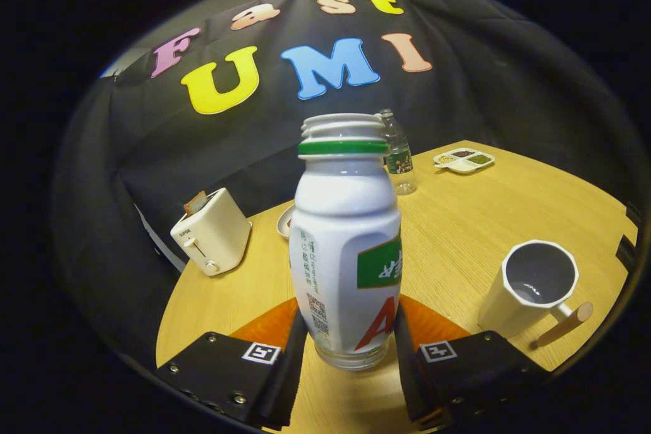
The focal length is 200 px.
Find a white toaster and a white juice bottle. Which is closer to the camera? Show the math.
White toaster: at (213, 233), depth ≈ 35.2 cm
White juice bottle: at (346, 245), depth ≈ 7.4 cm
Comparison: 7.4 < 35.2
Closer to the camera: white juice bottle
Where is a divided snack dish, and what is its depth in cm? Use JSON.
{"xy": [464, 160], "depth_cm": 52.1}
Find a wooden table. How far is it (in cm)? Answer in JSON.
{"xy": [486, 208], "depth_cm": 32.5}
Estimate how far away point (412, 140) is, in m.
0.811
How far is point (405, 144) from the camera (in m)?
0.419
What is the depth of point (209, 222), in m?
0.348
